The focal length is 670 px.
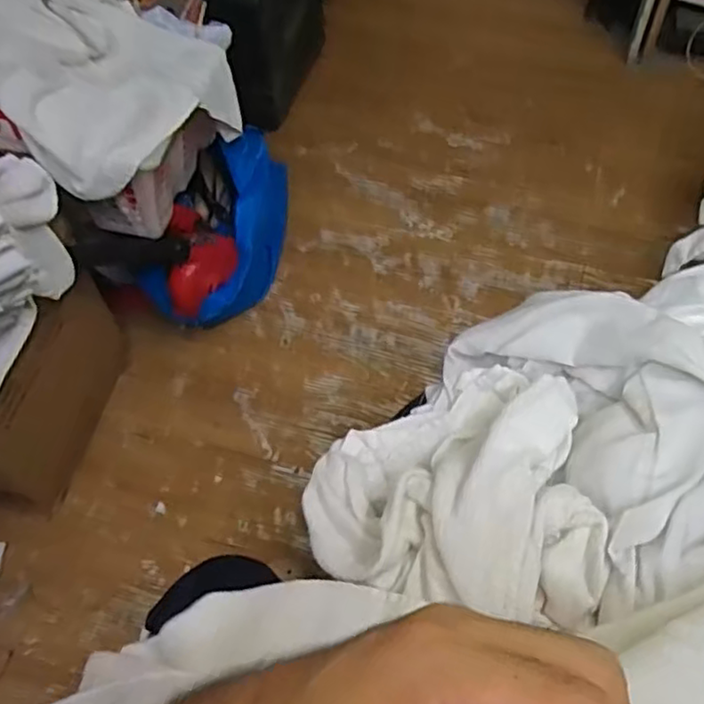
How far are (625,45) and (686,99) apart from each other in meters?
0.263

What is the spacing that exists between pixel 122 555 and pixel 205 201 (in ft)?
2.228

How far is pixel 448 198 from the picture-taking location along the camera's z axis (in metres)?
1.464

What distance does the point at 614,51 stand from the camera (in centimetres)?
174.2

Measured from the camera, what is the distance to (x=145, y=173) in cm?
95.9

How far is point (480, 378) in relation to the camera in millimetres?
705

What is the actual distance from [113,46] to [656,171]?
1096mm

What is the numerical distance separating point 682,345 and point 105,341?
862mm

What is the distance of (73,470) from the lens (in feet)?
3.638

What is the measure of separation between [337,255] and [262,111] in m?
0.374

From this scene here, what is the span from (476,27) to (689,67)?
21.54 inches

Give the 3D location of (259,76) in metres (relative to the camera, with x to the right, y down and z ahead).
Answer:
(-0.190, -0.569, 1.440)

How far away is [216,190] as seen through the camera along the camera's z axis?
134.9 centimetres

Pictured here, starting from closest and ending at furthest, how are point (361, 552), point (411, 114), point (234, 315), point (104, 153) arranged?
point (361, 552) → point (104, 153) → point (234, 315) → point (411, 114)

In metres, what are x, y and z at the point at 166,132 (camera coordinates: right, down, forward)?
(-0.253, -0.300, 0.953)

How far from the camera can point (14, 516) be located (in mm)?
1035

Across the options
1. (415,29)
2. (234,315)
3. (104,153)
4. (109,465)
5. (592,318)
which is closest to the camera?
(592,318)

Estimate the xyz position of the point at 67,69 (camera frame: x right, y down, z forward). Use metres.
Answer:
(-0.384, -0.380, 0.949)

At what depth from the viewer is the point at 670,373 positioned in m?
0.647

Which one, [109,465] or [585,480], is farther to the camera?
[109,465]

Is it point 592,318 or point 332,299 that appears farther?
point 332,299

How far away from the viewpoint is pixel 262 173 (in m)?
1.263

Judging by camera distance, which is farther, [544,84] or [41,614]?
[544,84]
